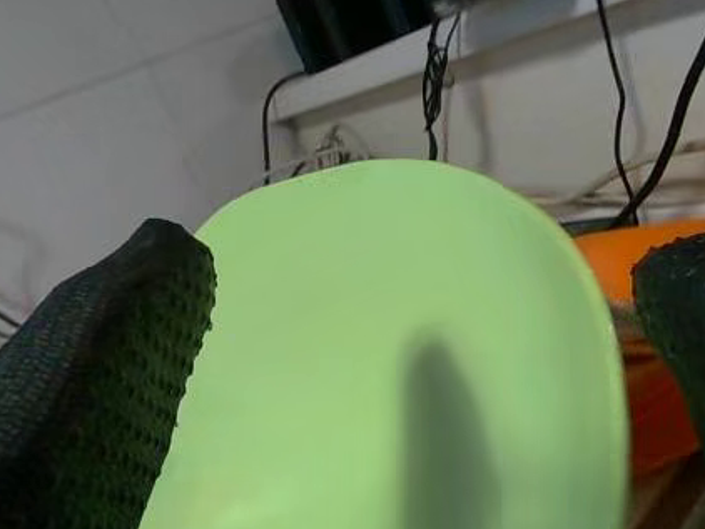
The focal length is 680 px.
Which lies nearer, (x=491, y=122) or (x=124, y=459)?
(x=124, y=459)

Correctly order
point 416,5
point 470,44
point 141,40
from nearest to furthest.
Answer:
point 470,44 < point 416,5 < point 141,40

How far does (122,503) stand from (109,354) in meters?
0.016

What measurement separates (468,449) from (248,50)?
806 millimetres

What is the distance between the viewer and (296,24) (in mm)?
817

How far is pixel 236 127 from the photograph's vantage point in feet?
2.854

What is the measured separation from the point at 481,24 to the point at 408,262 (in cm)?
41.3

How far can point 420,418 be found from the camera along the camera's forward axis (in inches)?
6.58

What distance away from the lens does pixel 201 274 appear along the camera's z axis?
9.6cm

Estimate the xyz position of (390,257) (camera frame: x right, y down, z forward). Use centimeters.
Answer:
(1.0, -0.2, 18.6)

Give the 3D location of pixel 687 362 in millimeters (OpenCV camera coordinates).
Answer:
(44, 13, 86)

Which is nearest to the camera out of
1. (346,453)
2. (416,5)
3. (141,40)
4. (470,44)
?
(346,453)

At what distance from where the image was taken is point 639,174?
1.598 ft

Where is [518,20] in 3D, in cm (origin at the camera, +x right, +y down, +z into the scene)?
(12.9, -18.9, 50.0)

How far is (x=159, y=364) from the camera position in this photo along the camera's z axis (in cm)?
8.1

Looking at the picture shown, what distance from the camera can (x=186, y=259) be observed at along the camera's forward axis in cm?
9.2

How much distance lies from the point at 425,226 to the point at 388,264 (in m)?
0.016

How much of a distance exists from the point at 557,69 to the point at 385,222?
394 mm

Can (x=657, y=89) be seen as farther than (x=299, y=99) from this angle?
No

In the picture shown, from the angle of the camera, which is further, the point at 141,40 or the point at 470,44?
the point at 141,40

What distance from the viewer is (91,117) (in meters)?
0.793

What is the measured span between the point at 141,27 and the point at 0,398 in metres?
0.842

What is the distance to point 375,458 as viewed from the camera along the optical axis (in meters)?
0.174
